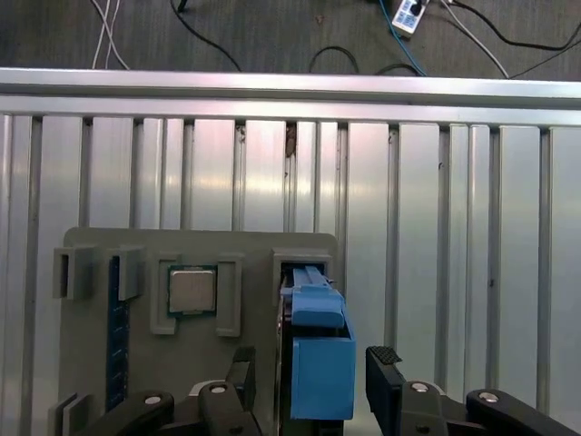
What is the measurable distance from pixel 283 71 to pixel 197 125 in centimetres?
94.0

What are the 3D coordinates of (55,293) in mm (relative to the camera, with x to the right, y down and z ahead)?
(-160, 49, 246)

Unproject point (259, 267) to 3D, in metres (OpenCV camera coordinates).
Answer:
(-0.022, 0.034, 0.267)

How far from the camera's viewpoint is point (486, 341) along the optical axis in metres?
0.278

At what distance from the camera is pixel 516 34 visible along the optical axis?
1137 millimetres

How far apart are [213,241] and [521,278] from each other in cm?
23.9

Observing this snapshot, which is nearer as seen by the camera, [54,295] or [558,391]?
[54,295]

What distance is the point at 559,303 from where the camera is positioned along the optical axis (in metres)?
0.277

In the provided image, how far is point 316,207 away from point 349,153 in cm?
5.0

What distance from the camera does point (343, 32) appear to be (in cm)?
112.8

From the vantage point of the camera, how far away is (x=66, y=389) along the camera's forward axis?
268 mm

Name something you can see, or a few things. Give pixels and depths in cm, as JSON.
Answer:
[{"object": "grey holder", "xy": [200, 242], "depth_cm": 26.8}, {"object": "disk", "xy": [319, 313], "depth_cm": 11.4}]

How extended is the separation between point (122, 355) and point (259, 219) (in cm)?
14.0

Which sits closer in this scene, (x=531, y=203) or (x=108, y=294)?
(x=108, y=294)

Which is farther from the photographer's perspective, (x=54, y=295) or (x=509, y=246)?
(x=509, y=246)

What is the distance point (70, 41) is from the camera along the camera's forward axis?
113.5 cm

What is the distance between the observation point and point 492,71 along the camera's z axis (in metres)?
1.134

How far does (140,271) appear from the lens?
264 mm
